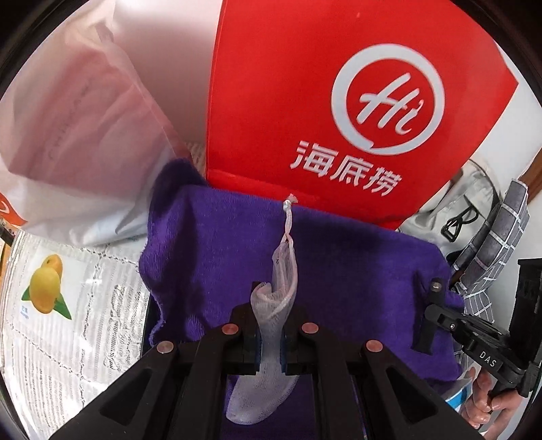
Determine whether the point at [314, 265] or the point at [116, 226] is closer to the camera.
Answer:
point at [116, 226]
How far into the scene is the point at [291, 411], counting from the camera? Measure in inches. Just the number.
Answer:
5.1
depth of the point at [399, 180]
Measure in inches. Just the number.
Answer:
6.0
please estimate depth for the point at [386, 152]
Measure in inches. Just the number.
Answer:
5.1
From this vantage point, how far off is the point at [251, 174]? Measure in inches. Just the number.
Answer:
6.5
